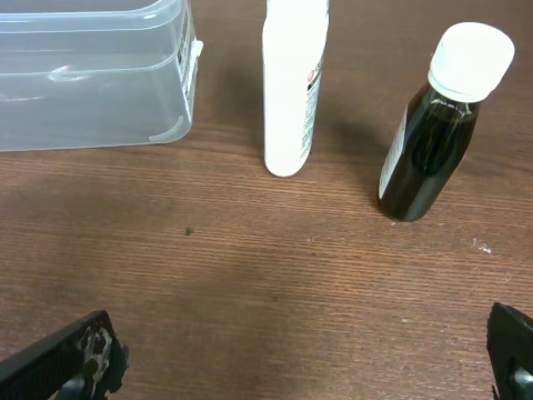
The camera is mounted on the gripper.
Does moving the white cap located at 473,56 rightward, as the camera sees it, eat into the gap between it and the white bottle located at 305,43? No.
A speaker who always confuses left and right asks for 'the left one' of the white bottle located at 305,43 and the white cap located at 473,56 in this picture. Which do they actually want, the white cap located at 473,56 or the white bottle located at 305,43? The white cap.
